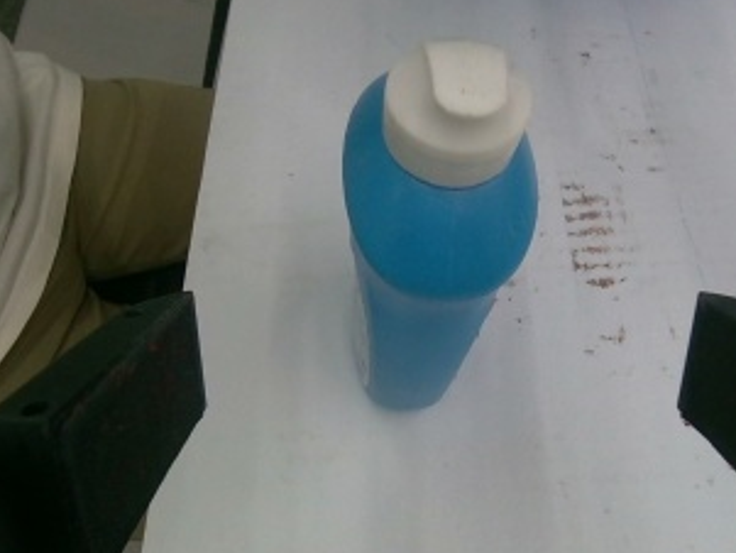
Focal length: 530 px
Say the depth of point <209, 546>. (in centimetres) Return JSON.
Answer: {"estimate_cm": 25.0}
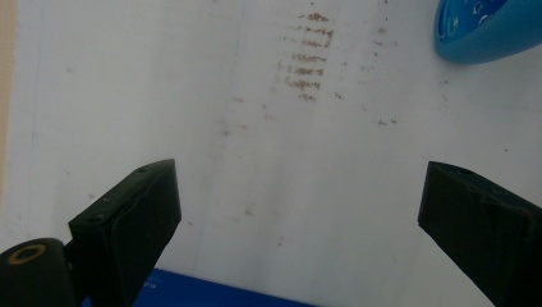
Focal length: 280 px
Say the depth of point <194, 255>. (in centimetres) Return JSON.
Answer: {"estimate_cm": 27.0}
